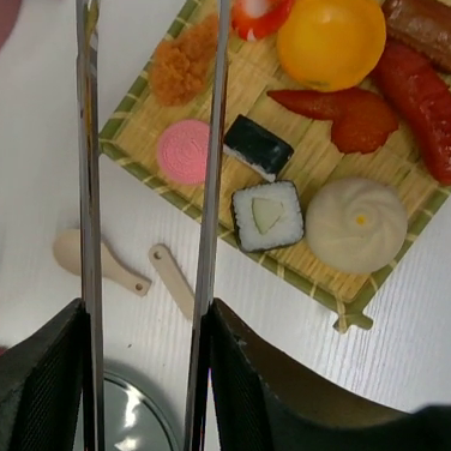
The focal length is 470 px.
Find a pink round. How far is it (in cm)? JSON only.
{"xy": [182, 149], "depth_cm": 31.8}
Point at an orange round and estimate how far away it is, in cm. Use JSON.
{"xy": [331, 38], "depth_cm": 27.9}
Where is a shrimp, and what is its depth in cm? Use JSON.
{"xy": [259, 8], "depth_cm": 29.4}
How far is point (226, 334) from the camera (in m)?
0.110
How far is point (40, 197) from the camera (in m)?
0.357
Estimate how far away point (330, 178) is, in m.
0.309
